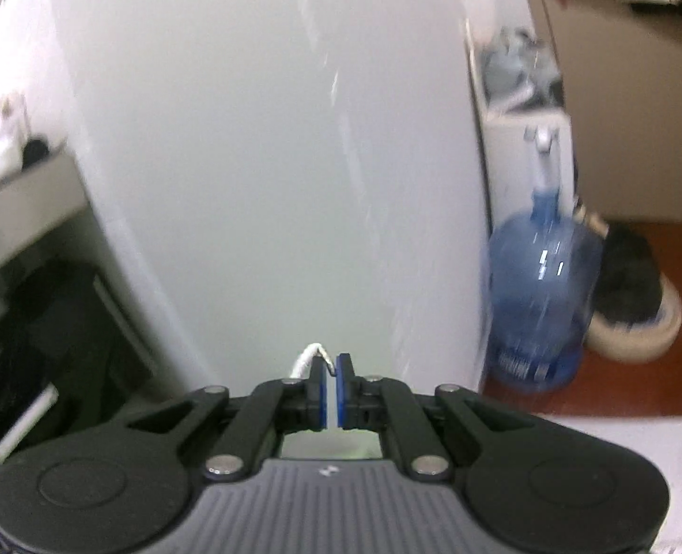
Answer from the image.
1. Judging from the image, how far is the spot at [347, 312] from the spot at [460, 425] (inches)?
7.4 inches
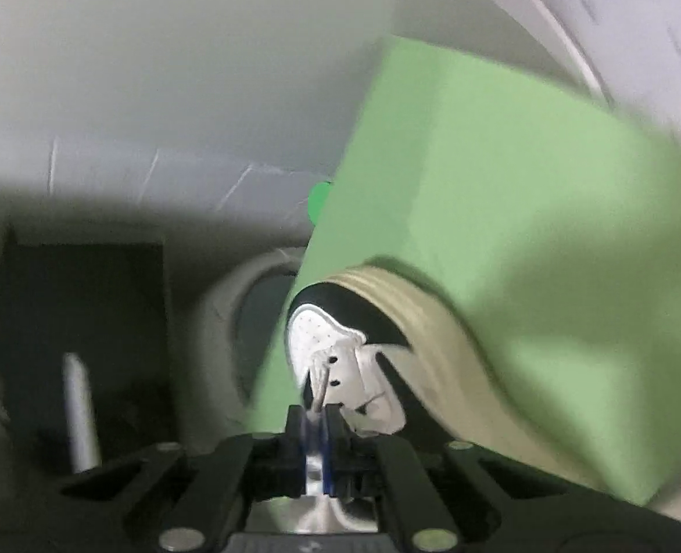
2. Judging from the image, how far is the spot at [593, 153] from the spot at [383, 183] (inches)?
5.9 inches
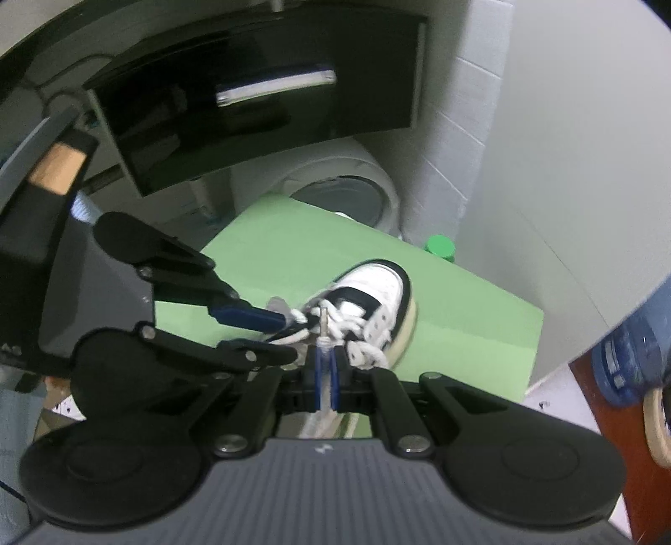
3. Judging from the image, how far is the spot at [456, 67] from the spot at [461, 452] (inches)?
18.1 inches
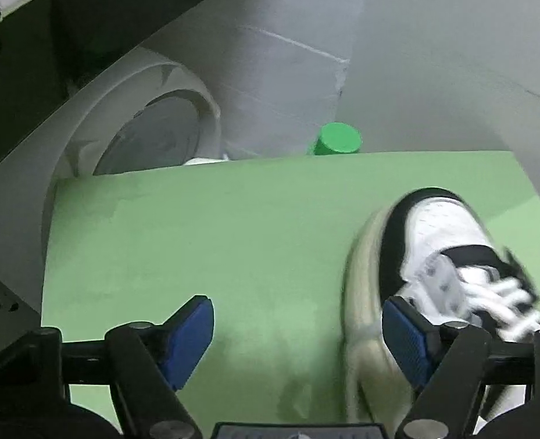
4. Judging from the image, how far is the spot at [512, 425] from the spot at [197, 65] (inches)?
21.8 inches
